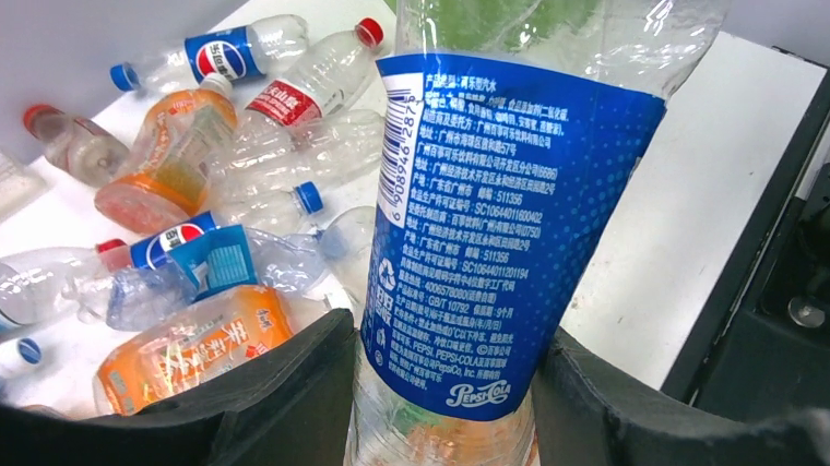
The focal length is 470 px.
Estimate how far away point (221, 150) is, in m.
0.46
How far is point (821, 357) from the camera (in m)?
0.40
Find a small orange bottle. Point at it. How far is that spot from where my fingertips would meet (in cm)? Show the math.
Where the fingertips would meet: pixel (440, 320), depth ≈ 14.9 cm
Small orange bottle: pixel (152, 198), depth ≈ 42.5 cm
Ahead = object depth − fingertip depth = 42.5 − 14.9 = 27.6 cm
Right of the fingertips ≈ -27.1 cm
Down from the fingertips ≈ -7.9 cm
Distance = √(ahead² + right² + down²) = √(27.6² + (-27.1)² + (-7.9)²) = 39.5 cm
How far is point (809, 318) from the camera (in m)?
0.42
